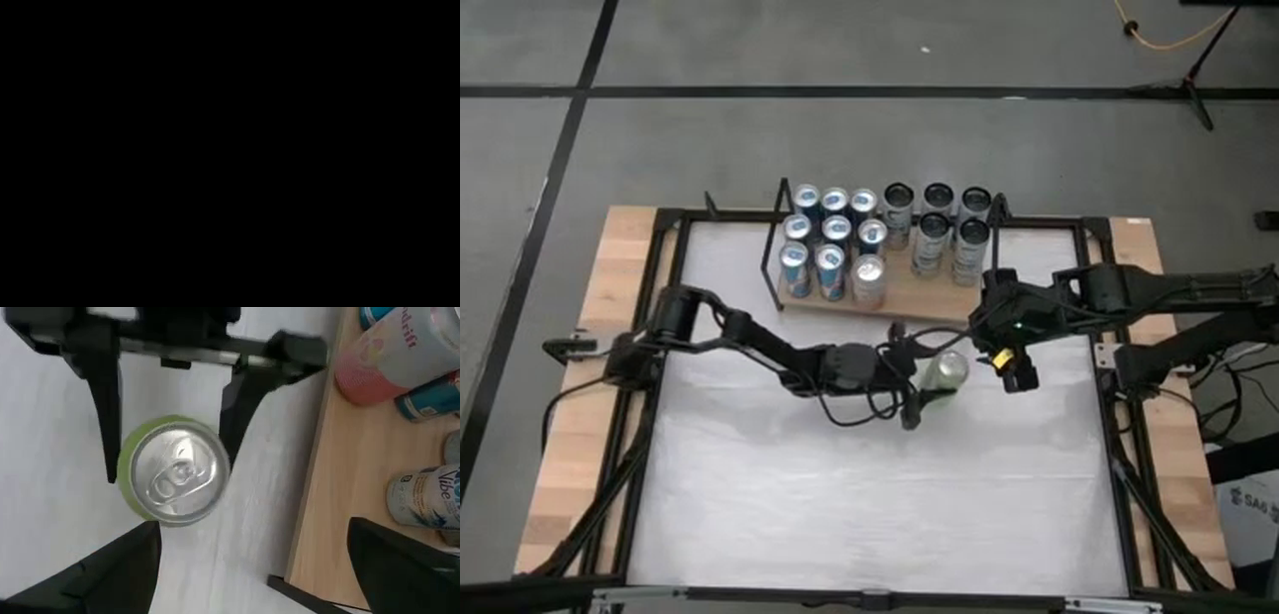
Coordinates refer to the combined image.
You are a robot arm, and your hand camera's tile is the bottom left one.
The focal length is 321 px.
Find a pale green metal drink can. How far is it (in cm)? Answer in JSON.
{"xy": [173, 470], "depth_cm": 18.1}
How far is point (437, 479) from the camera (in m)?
0.266
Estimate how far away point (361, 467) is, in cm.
32.0
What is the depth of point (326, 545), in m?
0.302
